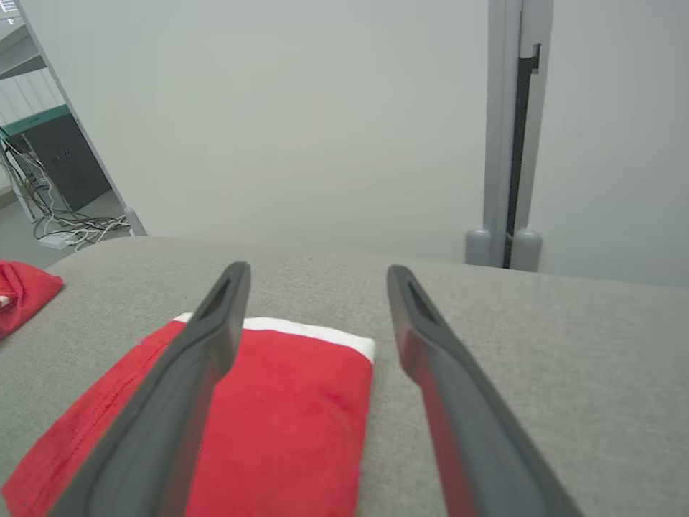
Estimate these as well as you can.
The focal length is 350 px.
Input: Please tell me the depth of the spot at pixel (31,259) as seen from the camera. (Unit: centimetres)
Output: About 147.1 cm
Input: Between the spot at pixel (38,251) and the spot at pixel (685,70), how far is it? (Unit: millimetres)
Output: About 2147 mm
